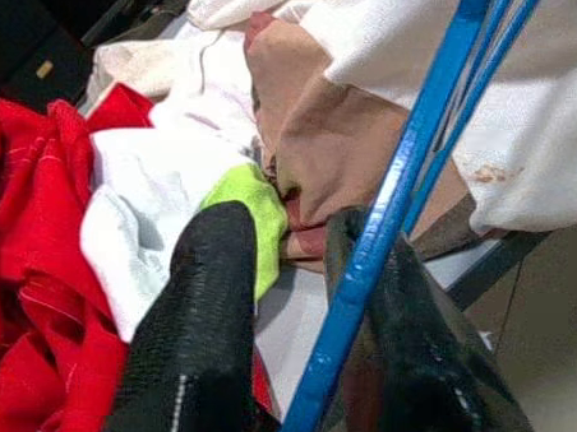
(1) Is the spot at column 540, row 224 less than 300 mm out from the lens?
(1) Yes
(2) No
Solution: 1
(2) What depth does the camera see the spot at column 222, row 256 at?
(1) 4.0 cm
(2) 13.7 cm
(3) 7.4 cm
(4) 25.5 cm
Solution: 3
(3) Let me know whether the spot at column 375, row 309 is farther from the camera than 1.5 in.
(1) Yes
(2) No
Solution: 1
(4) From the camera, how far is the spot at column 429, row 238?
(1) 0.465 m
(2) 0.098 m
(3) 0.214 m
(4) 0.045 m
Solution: 3
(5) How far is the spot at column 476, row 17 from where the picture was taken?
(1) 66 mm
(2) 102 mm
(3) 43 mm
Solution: 1
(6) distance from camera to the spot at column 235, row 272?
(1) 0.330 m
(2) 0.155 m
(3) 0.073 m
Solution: 3
